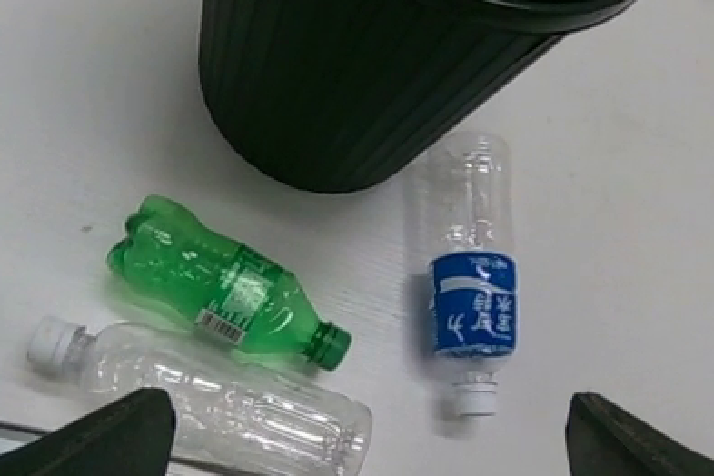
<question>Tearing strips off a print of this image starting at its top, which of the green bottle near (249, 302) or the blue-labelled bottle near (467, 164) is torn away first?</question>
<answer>the blue-labelled bottle</answer>
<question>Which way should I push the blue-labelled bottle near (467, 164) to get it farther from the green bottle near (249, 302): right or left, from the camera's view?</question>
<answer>right</answer>
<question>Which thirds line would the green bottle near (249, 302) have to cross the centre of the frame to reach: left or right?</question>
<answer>right</answer>
